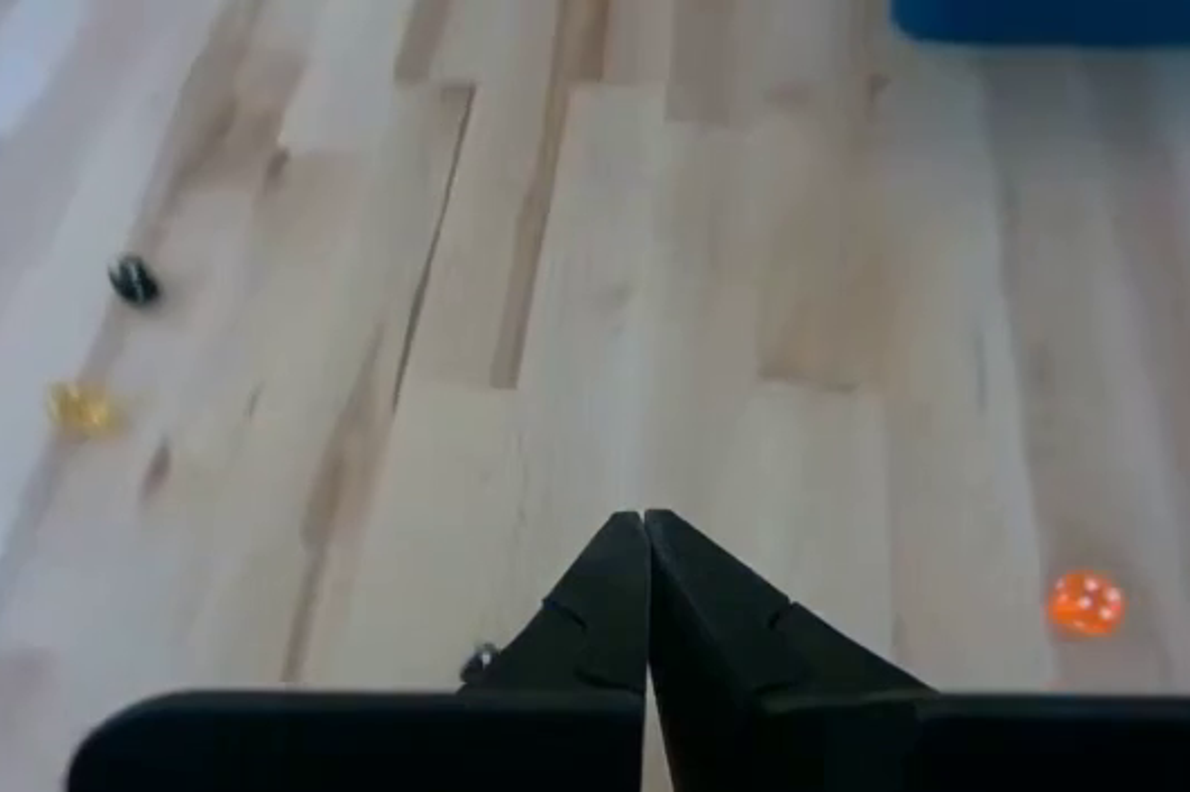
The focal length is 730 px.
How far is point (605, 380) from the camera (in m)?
0.268
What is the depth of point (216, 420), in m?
0.273
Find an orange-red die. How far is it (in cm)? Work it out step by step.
Pixel: (1090, 597)
Opposite edges: (1080, 632), (1094, 574)
Size in the image = √((1094 − 1080)² + (632 − 574)²) = 60 px
Real size ≈ 1.9 cm
Distance from the camera = focal length × real size / size in the image = 730 × 1.9 / 60 = 23.1 cm
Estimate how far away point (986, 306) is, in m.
0.270
